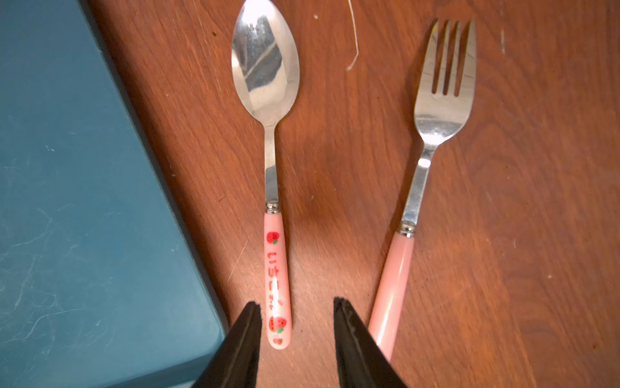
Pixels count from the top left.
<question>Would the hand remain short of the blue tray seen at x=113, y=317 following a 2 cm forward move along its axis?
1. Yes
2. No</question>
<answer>1.</answer>
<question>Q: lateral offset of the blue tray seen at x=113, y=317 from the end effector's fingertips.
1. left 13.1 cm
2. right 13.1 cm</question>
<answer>1.</answer>
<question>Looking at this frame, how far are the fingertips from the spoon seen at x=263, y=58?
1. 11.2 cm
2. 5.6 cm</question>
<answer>1.</answer>
